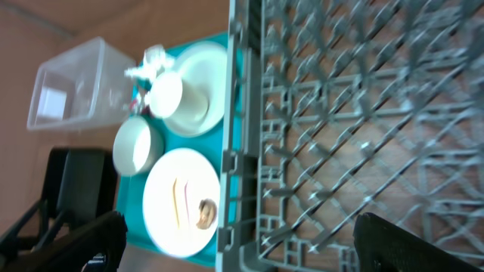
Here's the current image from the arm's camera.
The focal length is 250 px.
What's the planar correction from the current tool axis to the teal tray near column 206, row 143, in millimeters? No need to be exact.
65 millimetres to the left, 134 millimetres down

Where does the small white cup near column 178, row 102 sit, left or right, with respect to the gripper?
left

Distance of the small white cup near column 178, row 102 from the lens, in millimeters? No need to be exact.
approximately 388 millimetres

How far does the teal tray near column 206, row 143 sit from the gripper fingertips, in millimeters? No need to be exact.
approximately 368 millimetres

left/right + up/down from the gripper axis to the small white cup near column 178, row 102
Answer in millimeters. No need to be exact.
98 millimetres to the left, 43 millimetres down

